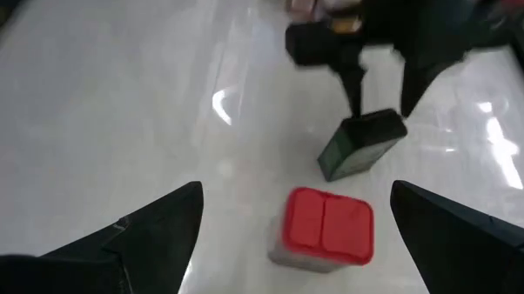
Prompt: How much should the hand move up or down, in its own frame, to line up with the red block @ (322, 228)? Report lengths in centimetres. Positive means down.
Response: +6.6

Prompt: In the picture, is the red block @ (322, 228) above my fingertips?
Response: no

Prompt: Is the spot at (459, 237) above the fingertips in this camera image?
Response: no

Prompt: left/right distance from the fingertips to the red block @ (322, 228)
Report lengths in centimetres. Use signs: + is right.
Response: +2.1

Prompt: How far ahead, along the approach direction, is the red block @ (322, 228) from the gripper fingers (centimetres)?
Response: 7.0

